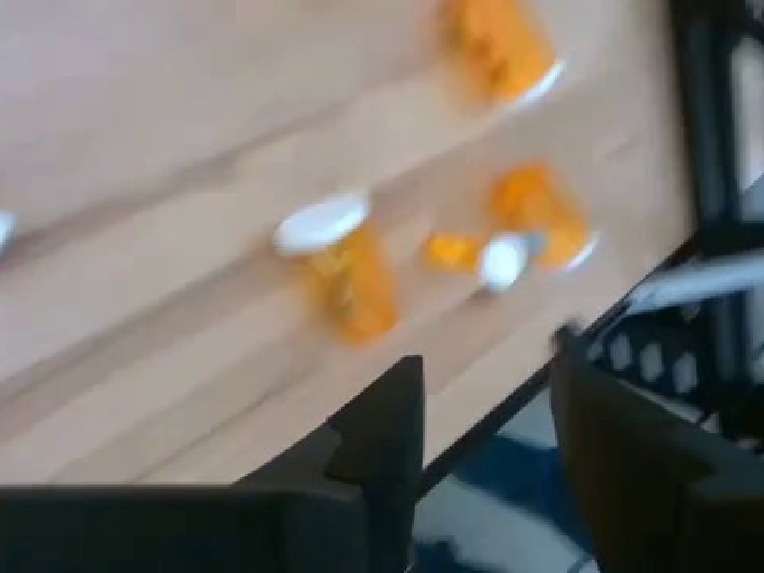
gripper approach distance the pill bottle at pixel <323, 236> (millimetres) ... 135
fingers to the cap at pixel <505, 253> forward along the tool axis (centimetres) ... 16.7
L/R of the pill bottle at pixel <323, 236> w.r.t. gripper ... left
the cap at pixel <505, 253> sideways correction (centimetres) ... right: 2.2
